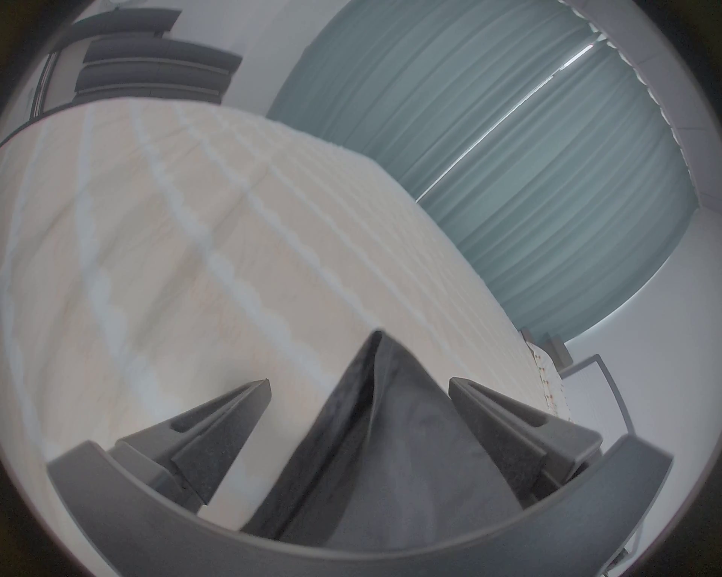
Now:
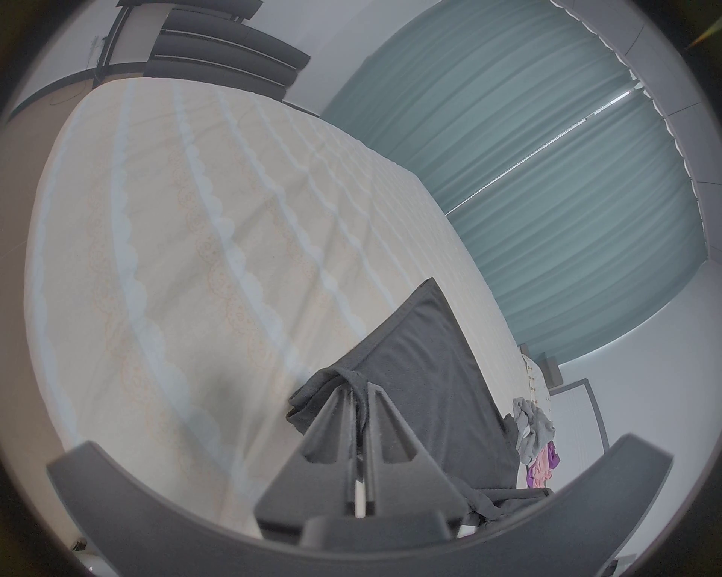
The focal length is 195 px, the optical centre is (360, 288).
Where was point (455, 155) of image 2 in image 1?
[419, 131]
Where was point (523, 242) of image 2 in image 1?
[511, 217]
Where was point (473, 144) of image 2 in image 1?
[437, 115]
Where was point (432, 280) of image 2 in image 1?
[389, 333]
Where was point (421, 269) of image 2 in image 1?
[366, 307]
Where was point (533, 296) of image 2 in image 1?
[530, 276]
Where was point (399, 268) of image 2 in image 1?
[285, 345]
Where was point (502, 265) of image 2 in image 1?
[490, 246]
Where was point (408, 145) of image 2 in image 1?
[365, 129]
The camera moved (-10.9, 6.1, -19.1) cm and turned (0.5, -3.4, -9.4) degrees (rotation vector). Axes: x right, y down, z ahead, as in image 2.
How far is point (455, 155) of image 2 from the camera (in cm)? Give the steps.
Same point in image 1: (419, 131)
Lens distortion: too large to triangulate
Depth by eye ≈ 120.3 cm
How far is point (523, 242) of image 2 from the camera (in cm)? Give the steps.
Same point in image 1: (511, 217)
Lens distortion: too large to triangulate
Depth by eye ≈ 116.0 cm
